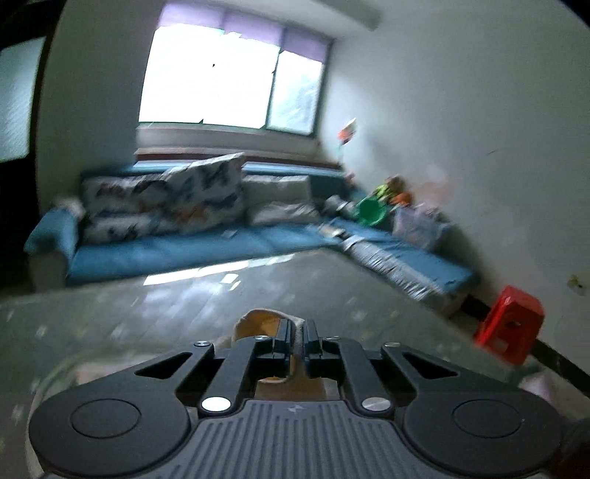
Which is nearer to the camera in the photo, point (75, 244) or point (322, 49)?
point (75, 244)

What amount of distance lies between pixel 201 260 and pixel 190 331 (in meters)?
0.996

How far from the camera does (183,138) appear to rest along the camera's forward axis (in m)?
2.250

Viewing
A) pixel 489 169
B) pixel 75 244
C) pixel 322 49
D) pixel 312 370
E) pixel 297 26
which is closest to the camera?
pixel 312 370

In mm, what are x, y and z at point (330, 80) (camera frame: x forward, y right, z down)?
(2813, 401, -2175)

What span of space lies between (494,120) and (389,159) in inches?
43.71

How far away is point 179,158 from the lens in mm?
1973

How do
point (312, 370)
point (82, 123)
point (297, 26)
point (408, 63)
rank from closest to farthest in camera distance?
point (312, 370) → point (82, 123) → point (408, 63) → point (297, 26)

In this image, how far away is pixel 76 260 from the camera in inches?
41.24

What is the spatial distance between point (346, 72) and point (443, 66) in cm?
123.0

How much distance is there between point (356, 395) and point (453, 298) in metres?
1.695

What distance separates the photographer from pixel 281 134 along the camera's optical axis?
2.851m

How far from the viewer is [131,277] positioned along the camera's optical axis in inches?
43.90

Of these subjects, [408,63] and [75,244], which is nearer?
[75,244]

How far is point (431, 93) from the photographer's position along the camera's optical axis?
6.131 feet

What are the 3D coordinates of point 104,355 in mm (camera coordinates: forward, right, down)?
(318, -291, 145)

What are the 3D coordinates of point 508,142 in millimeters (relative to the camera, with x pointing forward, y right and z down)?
(1446, 1569, -870)

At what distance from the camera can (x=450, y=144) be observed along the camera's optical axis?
1865 millimetres

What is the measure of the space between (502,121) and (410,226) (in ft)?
3.855

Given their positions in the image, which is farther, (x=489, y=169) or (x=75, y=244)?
(x=489, y=169)

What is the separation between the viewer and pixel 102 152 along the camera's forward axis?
142.9cm

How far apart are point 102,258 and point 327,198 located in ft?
6.491

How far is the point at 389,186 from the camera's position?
2350mm
